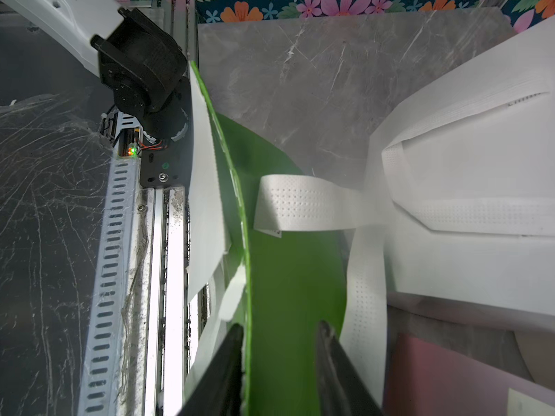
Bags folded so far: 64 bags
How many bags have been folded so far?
64 bags
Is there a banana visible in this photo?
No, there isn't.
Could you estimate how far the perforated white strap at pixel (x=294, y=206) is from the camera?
I'd estimate 10.3 centimetres.
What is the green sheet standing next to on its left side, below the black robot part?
Metal rails
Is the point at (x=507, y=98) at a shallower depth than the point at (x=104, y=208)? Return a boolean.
True
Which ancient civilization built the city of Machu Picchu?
The Inca built Machu Picchu in the 15th century.
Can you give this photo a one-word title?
Workbench
